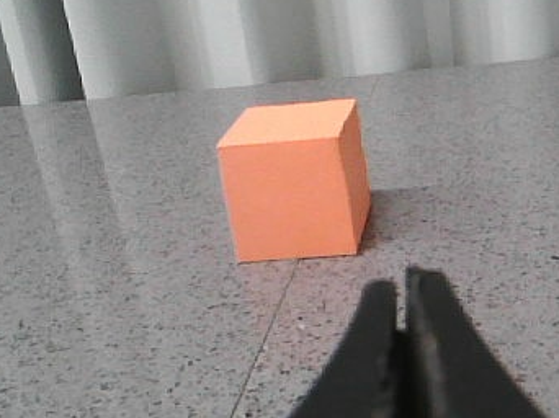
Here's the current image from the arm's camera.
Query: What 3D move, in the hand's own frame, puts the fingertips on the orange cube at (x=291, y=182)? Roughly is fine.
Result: Left by 5 cm / down by 9 cm / forward by 25 cm.
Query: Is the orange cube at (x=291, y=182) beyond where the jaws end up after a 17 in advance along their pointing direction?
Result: No.
